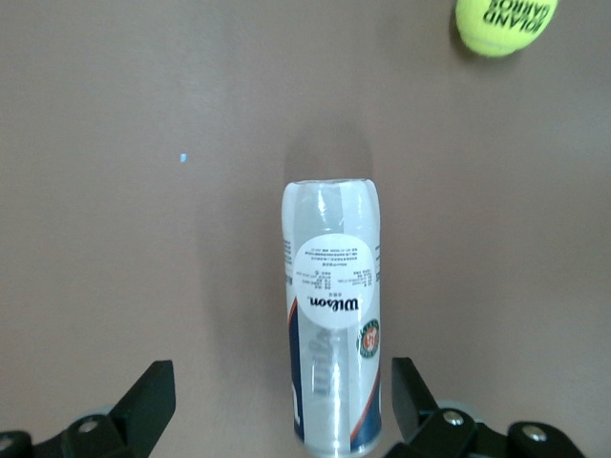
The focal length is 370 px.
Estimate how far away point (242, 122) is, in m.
0.301
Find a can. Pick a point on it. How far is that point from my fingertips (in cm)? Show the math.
Where the fingertips would meet: pixel (283, 364), depth ≈ 16.4 cm
Can: pixel (331, 324), depth ≈ 26.7 cm
Forward = object depth - fingertip depth = 26.7 - 16.4 = 10.3 cm
Right of the fingertips ≈ 2.8 cm
Down from the fingertips ≈ 0.9 cm
Distance = √(forward² + right² + down²) = √(10.3² + 2.8² + 0.9²) = 10.7 cm
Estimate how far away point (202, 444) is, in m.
0.345
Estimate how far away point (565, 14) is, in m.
0.321
